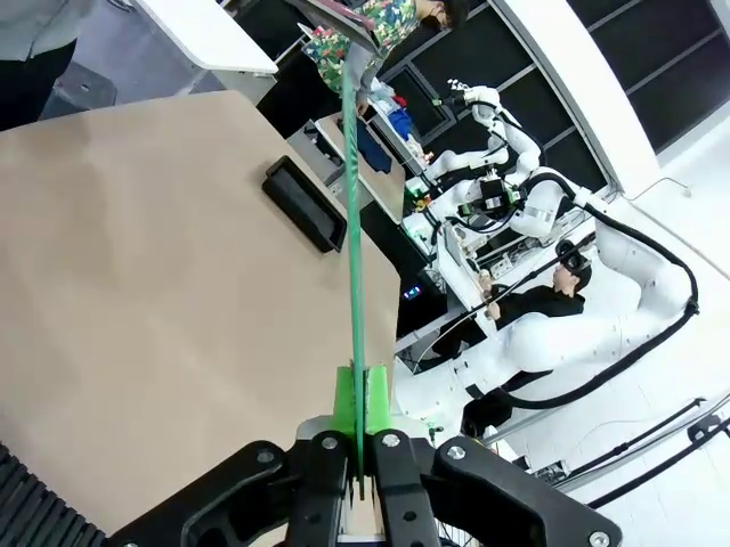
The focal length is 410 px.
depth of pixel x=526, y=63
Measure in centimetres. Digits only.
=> 395.1
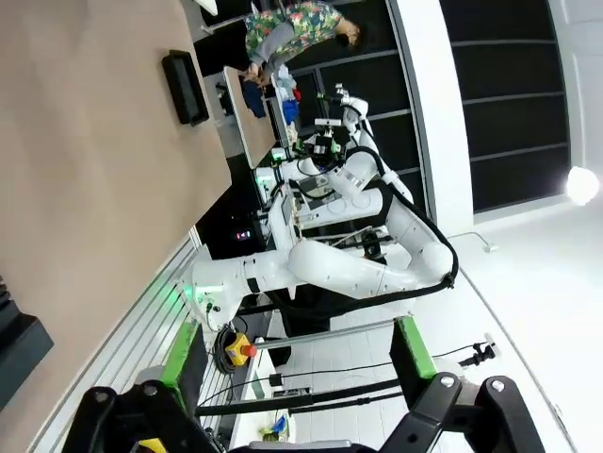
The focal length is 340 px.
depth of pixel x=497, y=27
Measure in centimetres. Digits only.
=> 392.2
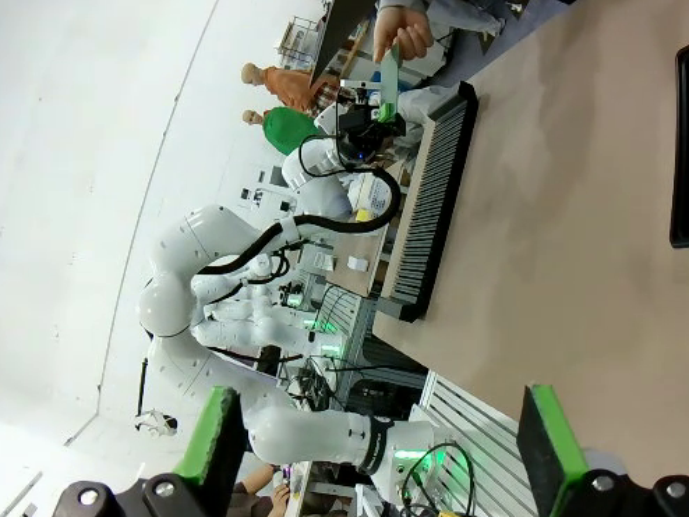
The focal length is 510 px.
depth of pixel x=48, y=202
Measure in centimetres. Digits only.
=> 494.8
